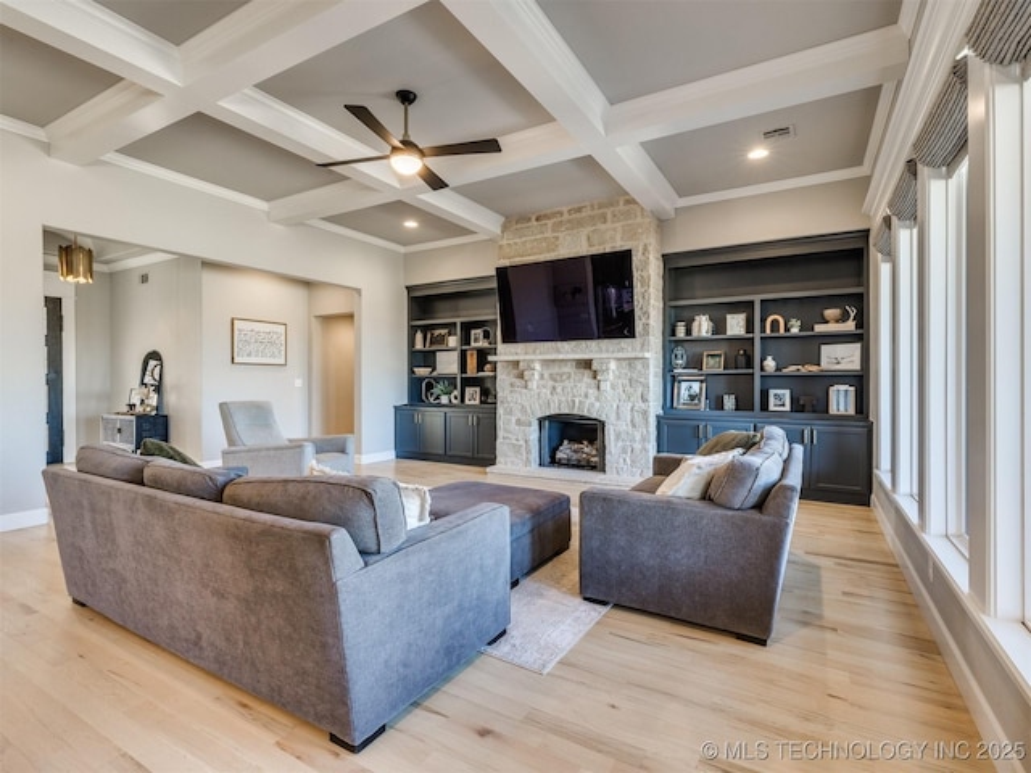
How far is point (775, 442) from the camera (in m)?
2.941
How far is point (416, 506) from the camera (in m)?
2.012
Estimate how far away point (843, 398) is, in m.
4.867
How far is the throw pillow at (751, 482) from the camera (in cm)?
227.5
